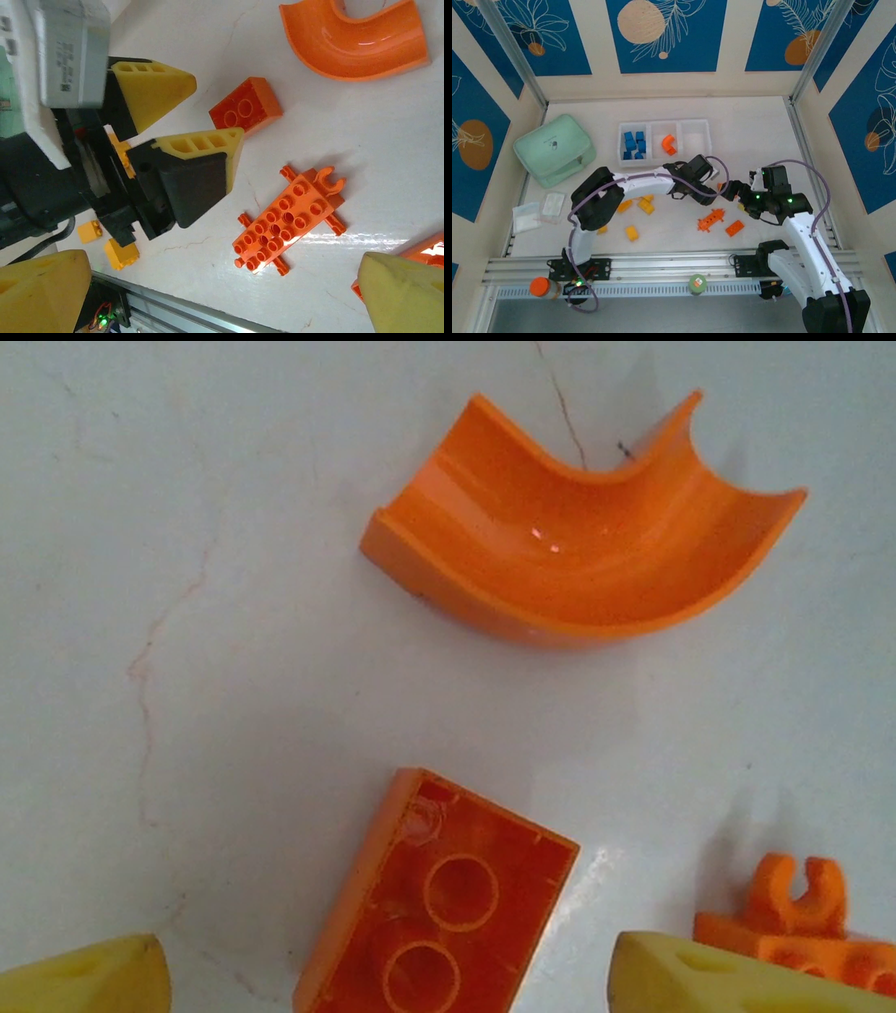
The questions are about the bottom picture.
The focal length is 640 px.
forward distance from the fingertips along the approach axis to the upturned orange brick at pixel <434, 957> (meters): 0.012
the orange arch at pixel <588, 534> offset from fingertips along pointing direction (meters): 0.061
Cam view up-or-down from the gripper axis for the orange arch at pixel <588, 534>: up
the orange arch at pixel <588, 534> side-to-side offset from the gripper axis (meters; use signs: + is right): +0.040
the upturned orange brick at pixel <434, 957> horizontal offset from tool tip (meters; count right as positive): +0.008
